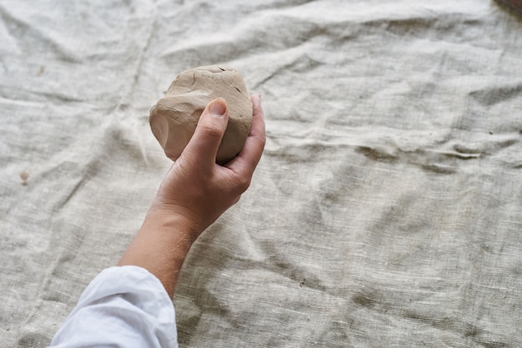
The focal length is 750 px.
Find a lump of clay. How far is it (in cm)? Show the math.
Pixel: (193, 103)
Edge pixels: (151, 127), (248, 94)
Span in pixels = √((248 − 151)² + (127 − 94)²) = 102 px
Real span ≈ 10.0 cm
Depth = focal length × real span / span in pixels = 750 × 10.0 / 102 = 73.5 cm
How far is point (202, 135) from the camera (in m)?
0.682
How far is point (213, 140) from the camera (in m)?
0.686
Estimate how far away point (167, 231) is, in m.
0.701
